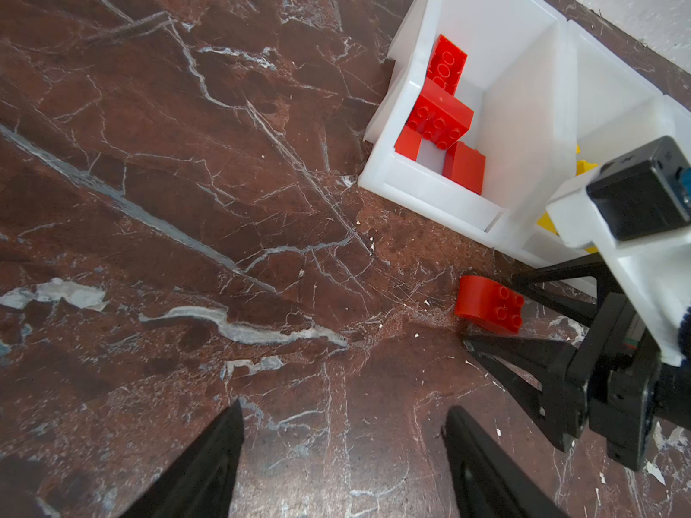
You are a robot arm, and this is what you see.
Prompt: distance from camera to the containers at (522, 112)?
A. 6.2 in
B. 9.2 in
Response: B

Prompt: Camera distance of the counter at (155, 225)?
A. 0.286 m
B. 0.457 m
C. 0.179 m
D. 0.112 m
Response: C

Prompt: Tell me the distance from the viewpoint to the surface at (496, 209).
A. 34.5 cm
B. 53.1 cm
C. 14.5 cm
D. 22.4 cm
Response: D

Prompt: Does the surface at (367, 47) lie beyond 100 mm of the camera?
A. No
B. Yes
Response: B

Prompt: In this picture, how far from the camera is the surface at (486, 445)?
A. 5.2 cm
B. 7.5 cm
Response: B

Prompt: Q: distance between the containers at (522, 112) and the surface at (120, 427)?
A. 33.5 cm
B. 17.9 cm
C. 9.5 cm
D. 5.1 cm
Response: A

